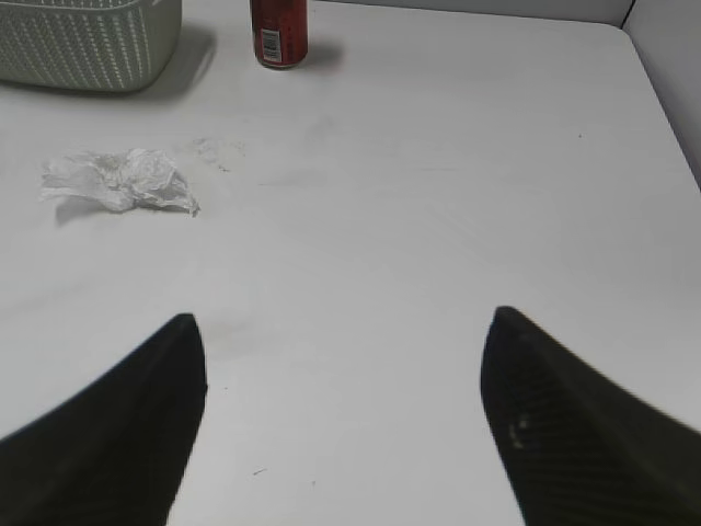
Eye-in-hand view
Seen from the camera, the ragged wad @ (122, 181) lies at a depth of 0.423 metres.
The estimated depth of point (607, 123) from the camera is 0.501 metres.
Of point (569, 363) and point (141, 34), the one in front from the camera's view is point (569, 363).
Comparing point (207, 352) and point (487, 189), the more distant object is point (487, 189).
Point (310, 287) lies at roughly 0.374 metres from the camera.
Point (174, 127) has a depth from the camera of 0.480 metres.
